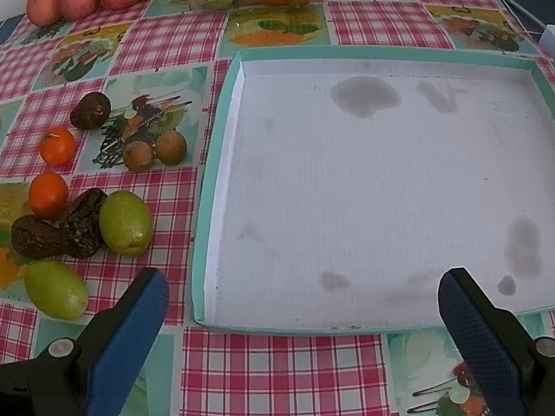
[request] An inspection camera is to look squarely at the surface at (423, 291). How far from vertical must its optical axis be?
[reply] roughly 0 degrees
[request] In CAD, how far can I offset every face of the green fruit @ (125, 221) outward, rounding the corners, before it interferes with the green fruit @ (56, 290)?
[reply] roughly 1.2 in
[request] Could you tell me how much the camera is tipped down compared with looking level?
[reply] roughly 60 degrees
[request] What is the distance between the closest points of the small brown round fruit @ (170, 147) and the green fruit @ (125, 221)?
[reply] roughly 1.8 in
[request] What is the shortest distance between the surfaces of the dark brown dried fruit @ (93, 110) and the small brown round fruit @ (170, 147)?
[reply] roughly 3.0 in
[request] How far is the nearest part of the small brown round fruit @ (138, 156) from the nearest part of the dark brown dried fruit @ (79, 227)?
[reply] roughly 1.1 in
